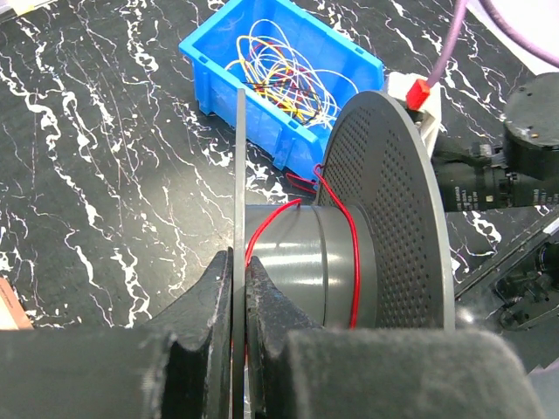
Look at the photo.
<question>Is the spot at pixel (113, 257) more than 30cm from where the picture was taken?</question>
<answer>Yes.</answer>
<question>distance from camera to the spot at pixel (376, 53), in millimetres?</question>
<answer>About 632mm.</answer>
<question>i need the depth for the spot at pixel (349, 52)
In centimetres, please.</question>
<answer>The camera is 48.6cm from the spot at pixel (349, 52).</answer>
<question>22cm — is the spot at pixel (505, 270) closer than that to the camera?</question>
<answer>No.</answer>
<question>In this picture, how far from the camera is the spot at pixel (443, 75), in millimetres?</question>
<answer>It's roughly 637mm from the lens.</answer>
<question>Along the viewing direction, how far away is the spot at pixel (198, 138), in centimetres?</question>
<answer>53.2cm or so.</answer>
